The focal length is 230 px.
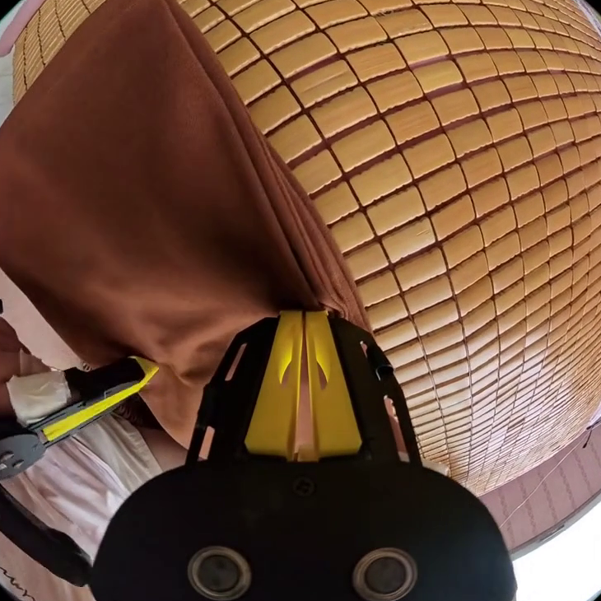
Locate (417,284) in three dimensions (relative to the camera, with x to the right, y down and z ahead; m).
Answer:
(0.102, -0.014, 0.185)

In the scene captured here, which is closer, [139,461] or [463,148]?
[463,148]

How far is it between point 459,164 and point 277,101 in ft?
0.472

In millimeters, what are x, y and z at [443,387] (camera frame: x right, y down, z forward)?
(175, 105, 239)

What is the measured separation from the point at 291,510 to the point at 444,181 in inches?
8.22

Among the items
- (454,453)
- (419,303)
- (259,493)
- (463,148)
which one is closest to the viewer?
(259,493)

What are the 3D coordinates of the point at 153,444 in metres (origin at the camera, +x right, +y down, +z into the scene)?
(-0.320, 0.312, 0.382)

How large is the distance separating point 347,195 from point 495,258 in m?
0.153

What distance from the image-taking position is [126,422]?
0.381 metres

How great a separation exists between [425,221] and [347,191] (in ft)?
0.217

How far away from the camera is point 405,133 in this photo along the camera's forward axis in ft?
0.432

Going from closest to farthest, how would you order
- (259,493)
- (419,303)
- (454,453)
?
(259,493), (419,303), (454,453)

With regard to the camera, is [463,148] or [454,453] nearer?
[463,148]

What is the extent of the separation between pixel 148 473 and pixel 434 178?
66.1 cm

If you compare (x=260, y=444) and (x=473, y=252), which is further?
(x=473, y=252)

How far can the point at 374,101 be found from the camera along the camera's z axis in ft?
0.400

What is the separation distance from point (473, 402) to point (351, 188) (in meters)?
0.326

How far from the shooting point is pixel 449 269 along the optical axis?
0.582 feet

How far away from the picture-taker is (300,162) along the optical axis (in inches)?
5.69

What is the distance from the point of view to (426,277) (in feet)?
0.594

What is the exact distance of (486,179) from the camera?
0.140 m

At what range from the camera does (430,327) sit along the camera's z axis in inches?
7.99

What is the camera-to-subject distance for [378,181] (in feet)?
0.490
